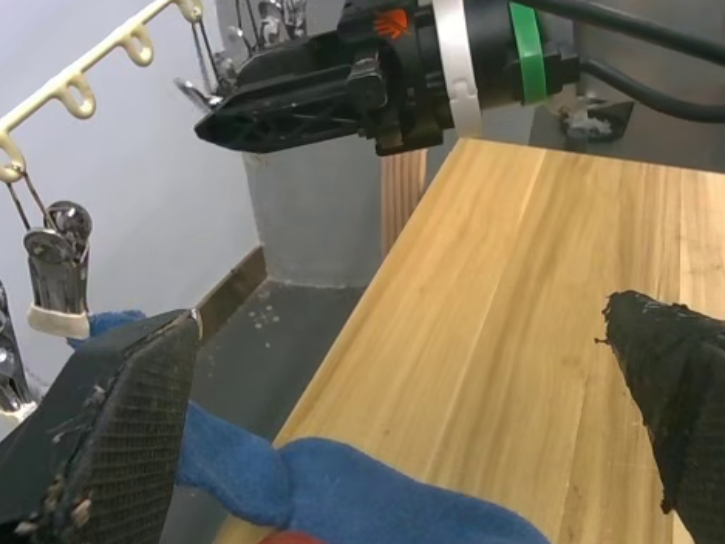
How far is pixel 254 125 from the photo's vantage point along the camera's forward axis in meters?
0.226

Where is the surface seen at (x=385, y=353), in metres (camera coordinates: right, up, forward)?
(0.016, -0.057, 0.428)

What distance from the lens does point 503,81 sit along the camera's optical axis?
0.204 metres

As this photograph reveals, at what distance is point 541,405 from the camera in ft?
1.260

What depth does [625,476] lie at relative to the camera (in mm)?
342

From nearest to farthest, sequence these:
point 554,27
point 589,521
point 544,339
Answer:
point 554,27 → point 589,521 → point 544,339

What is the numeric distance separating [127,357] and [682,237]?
0.532 m

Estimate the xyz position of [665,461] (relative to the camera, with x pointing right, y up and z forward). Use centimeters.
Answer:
(4.4, -2.7, 8.8)

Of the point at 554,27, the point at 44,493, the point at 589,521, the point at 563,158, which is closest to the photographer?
the point at 44,493

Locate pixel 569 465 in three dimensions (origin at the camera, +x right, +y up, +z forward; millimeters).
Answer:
(120, -112, 350)

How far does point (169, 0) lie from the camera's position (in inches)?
8.15

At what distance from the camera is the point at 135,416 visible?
0.243 ft

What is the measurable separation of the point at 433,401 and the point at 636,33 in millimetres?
266

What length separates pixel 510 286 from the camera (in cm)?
47.7

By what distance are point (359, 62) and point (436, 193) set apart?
1.323 ft

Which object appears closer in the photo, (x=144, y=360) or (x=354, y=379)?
(x=144, y=360)

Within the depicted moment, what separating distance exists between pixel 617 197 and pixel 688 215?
0.207ft

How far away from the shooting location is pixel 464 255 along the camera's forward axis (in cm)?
51.6

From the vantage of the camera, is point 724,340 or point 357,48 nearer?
point 724,340

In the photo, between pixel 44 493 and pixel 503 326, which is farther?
pixel 503 326

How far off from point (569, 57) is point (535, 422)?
9.59 inches

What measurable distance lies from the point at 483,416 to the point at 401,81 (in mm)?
238

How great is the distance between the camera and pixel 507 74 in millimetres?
202
